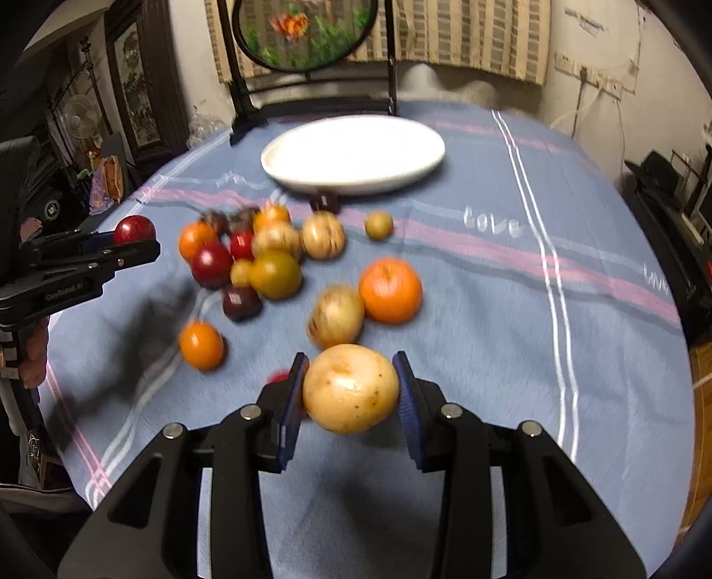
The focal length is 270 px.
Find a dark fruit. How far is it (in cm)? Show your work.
Position in the image: (325, 202)
Opposite edges: (309, 200), (339, 204)
Span in the image = sqrt((339 - 309)^2 + (204 - 200)^2) = 30 px
Physical span: about 3.2 cm
Depth = focal length * physical span / span in the image = 270 * 3.2 / 30 = 28.8 cm
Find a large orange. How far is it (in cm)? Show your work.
Position in the image: (391, 290)
Opposite edges: (380, 258), (402, 323)
Span in the image = sqrt((402 - 380)^2 + (323 - 258)^2) = 69 px
Physical span: about 4.8 cm
Depth = focal length * physical span / span in the image = 270 * 4.8 / 69 = 18.8 cm
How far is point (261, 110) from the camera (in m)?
0.502
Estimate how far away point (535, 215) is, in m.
0.258
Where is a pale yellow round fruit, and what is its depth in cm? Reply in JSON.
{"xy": [349, 389], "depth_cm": 9.1}
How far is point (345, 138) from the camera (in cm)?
40.8
